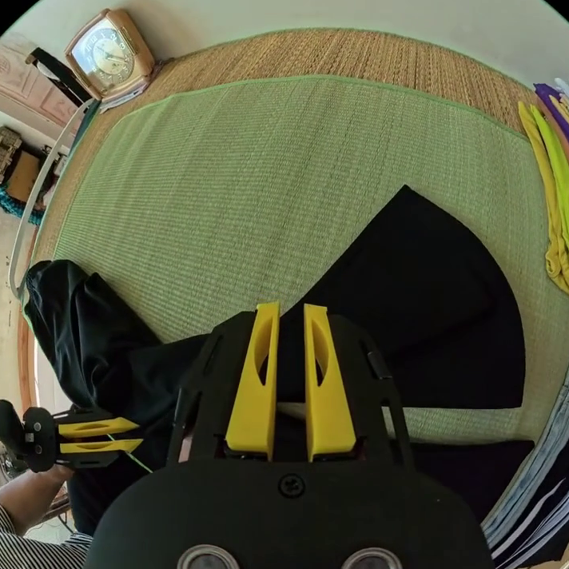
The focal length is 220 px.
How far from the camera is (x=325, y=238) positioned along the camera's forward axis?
19.8 cm

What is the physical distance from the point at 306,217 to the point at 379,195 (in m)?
0.073

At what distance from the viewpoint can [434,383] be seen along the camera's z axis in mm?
145

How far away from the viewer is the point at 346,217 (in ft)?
0.643

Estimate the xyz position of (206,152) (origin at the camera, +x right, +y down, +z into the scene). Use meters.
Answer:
(-0.099, -0.170, 0.254)

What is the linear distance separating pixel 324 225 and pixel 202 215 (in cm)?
13.3

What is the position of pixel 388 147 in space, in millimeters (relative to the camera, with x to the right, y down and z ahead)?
(105, -146, 196)

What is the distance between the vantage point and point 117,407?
0.653 ft

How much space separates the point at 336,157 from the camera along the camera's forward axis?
8.21 inches

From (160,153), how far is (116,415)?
1.184 feet

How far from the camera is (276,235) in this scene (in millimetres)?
210

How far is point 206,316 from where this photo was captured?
0.709ft

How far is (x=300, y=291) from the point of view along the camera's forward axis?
0.643 ft

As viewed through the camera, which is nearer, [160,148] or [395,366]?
[395,366]

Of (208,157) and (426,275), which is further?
(208,157)

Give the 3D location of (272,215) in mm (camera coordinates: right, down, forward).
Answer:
(-12, -67, 215)

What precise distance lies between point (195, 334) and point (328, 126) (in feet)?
0.878

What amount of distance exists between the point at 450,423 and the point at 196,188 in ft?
1.170

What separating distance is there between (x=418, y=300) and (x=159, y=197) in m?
0.317

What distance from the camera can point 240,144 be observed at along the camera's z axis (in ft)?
0.793
